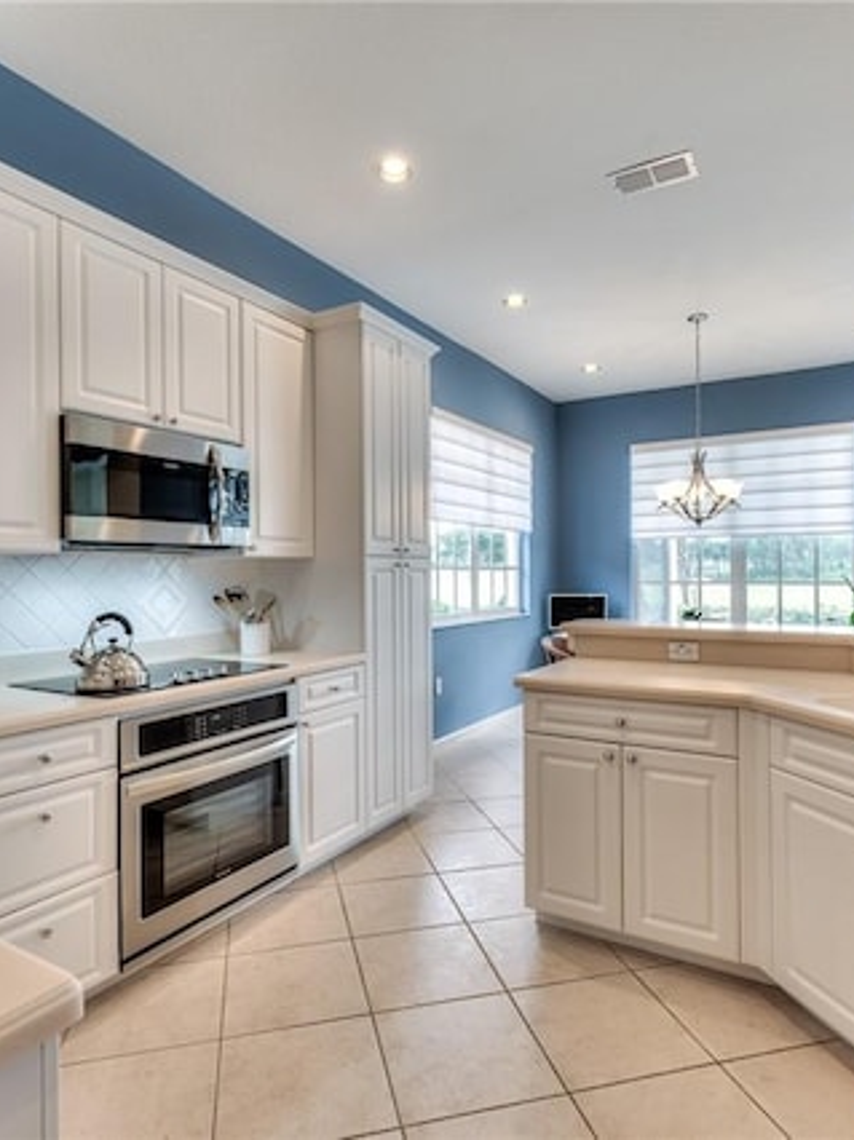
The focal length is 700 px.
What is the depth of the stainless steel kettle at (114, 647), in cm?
229.5
